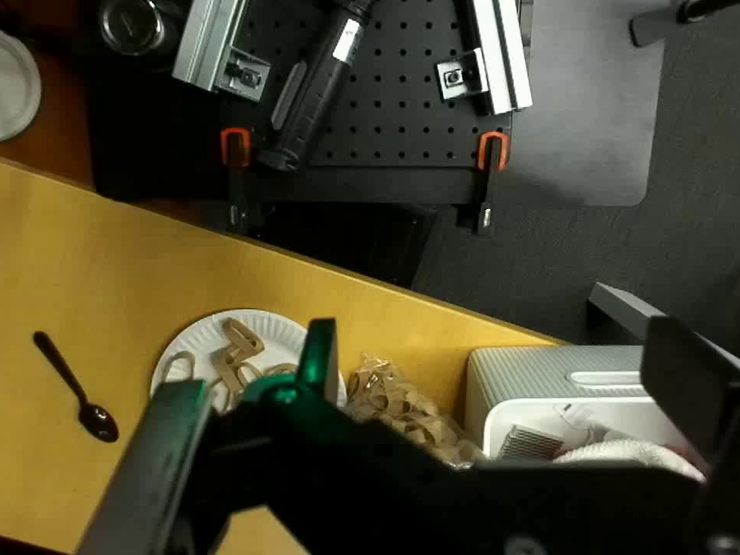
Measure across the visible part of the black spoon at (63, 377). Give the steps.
Actual span ≈ 14.8 cm
Edge pixels: (33, 339), (113, 441)
Span in pixels = √((113 - 33)² + (441 - 339)²) = 130 px
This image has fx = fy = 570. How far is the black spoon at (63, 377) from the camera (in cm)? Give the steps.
Distance = focal length × actual span / span in pixels = 570 × 14.8 / 130 = 64.9 cm
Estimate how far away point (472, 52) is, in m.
0.57
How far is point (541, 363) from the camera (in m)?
0.59
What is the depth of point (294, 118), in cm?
55.9
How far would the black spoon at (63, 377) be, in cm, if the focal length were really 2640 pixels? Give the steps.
Distance = focal length × actual span / span in pixels = 2640 × 14.8 / 130 = 300.6 cm
